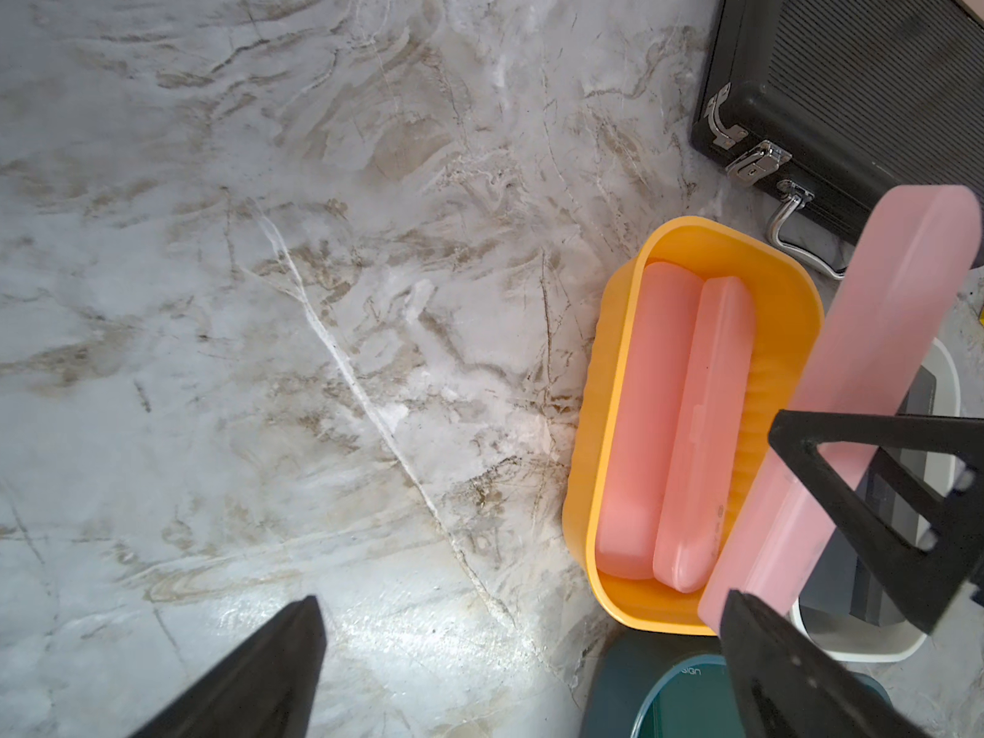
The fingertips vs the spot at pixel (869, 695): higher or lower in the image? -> higher
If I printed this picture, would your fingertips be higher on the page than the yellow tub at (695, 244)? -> no
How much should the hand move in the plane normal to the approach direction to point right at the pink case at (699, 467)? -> right 0.123 meters / down 0.091 meters
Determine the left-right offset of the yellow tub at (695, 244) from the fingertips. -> right 0.119 meters
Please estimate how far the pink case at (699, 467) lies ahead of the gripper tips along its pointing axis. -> approx. 0.170 meters
